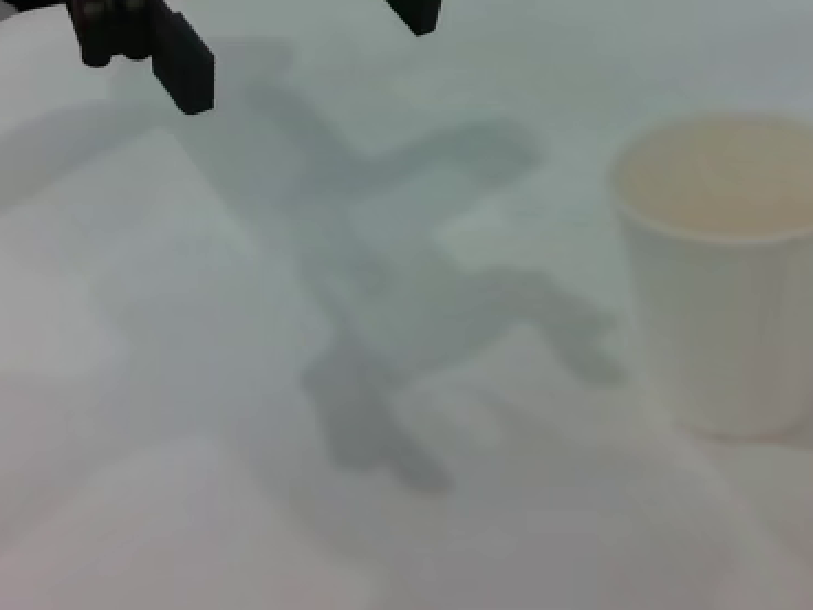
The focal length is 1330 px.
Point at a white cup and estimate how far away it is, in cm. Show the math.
Position in the image: (736, 203)
Edge pixels: (740, 115), (740, 437)
Span in the image = 437 - 115 = 322 px
True span ≈ 10.2 cm
Distance from the camera = focal length * true span / span in the image = 1330 * 10.2 / 322 = 42.1 cm
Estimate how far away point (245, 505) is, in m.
0.421
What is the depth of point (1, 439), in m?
0.459
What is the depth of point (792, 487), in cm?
40.5
